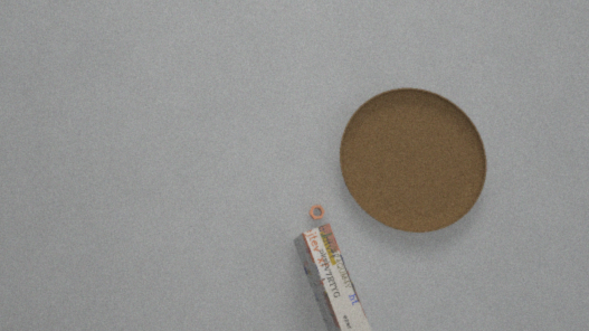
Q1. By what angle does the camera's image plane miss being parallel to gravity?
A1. Around 74 degrees

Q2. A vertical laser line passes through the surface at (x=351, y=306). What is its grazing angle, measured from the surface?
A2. Around 90 degrees

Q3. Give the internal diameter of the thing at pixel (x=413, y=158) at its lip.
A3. Around 14.2 centimetres

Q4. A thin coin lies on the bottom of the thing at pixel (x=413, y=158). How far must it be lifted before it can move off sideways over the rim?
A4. Around 0.9 centimetres

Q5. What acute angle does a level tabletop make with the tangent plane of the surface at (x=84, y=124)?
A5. Around 0 degrees

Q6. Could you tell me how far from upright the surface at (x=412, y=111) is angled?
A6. Around 90 degrees

